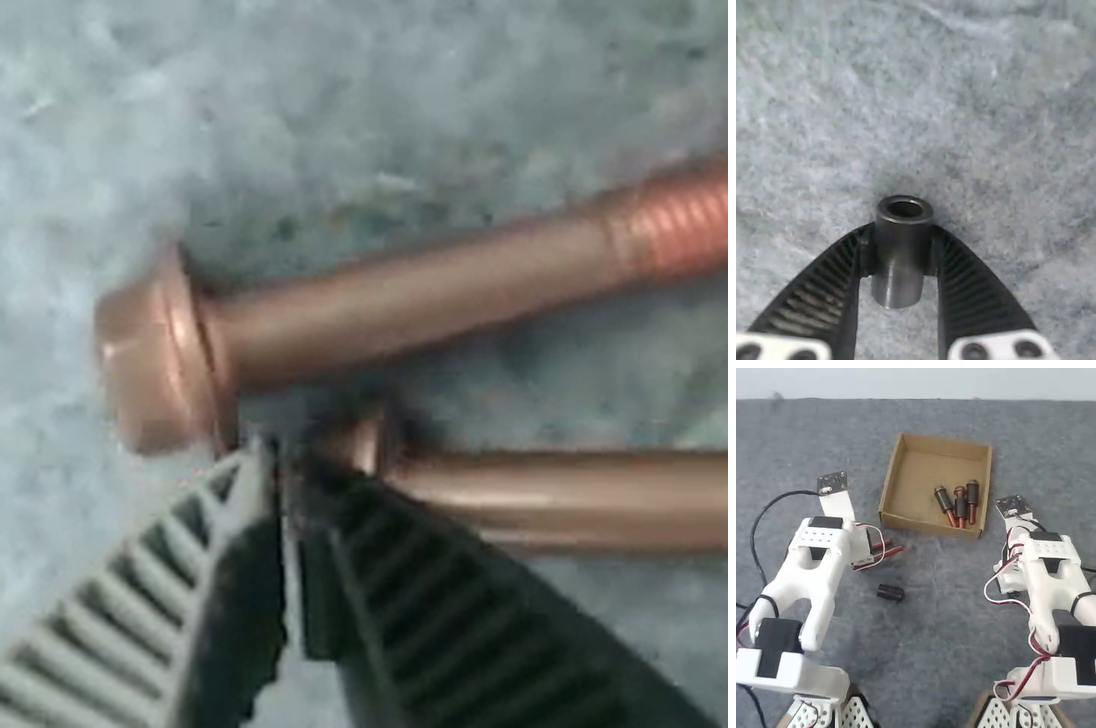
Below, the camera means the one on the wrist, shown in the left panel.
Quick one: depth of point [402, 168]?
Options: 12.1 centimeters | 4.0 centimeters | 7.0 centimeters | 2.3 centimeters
12.1 centimeters
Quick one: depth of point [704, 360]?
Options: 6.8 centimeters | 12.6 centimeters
12.6 centimeters
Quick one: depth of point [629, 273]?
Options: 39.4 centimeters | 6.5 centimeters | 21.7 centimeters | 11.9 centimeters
11.9 centimeters
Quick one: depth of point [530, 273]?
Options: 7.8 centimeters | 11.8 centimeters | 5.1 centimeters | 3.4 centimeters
11.8 centimeters
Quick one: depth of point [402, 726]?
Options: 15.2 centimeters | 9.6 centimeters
9.6 centimeters
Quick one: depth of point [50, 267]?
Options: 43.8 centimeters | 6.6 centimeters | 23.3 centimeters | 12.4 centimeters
12.4 centimeters
